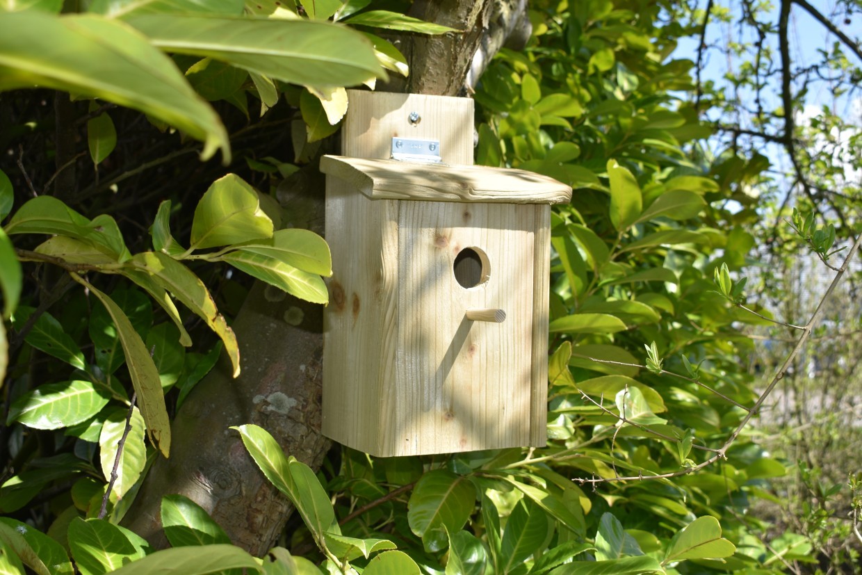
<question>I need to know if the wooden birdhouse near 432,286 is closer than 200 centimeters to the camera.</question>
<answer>yes</answer>
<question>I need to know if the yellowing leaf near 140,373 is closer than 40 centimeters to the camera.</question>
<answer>no</answer>
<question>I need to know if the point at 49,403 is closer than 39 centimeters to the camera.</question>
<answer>no</answer>
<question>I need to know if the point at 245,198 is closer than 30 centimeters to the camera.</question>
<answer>no</answer>
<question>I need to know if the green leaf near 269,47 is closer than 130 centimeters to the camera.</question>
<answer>yes</answer>
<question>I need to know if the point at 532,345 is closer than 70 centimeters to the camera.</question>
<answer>no</answer>
